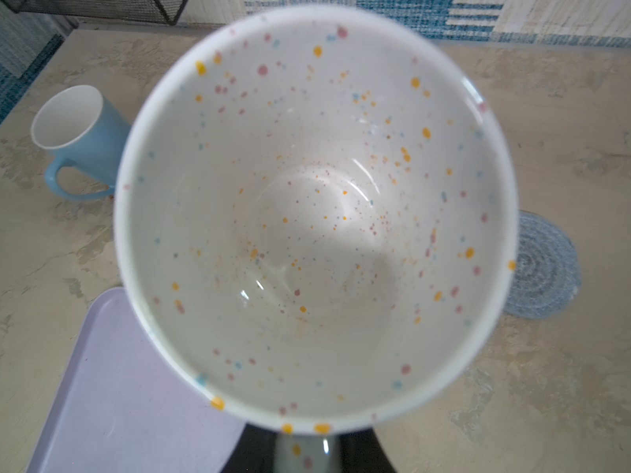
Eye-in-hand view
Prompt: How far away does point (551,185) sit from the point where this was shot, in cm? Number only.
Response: 31.0

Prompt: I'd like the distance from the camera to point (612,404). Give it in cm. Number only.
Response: 23.9

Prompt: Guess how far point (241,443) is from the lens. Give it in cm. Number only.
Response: 6.1

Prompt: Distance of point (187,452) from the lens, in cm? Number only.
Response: 25.5

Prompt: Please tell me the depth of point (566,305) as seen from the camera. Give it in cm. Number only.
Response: 26.7

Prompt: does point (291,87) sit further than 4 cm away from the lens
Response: Yes.

